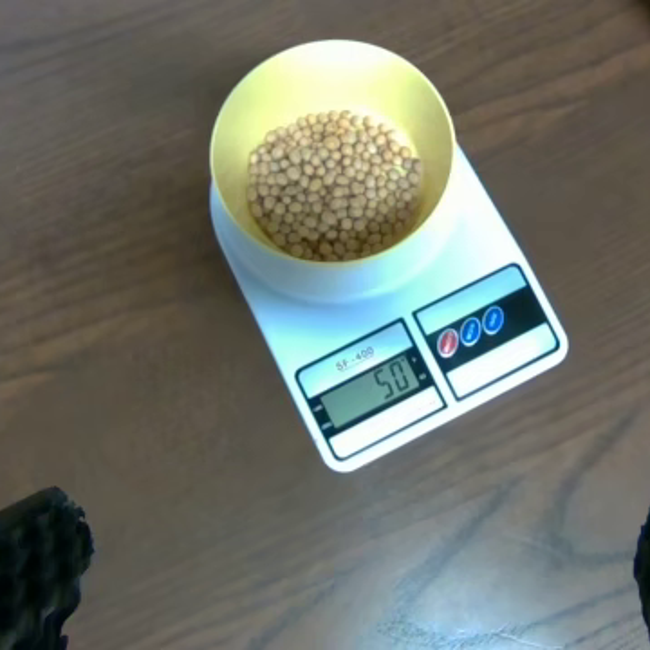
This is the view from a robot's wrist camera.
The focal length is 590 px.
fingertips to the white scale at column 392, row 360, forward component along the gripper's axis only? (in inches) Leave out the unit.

8.3

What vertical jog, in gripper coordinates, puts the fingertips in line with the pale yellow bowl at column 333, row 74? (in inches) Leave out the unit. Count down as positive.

-2.2

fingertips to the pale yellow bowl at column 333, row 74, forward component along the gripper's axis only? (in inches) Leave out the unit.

10.4

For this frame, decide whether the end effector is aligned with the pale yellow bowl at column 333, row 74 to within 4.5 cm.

no

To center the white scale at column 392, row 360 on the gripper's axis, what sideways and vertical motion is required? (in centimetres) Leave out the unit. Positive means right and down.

(+1.4, +8.7)

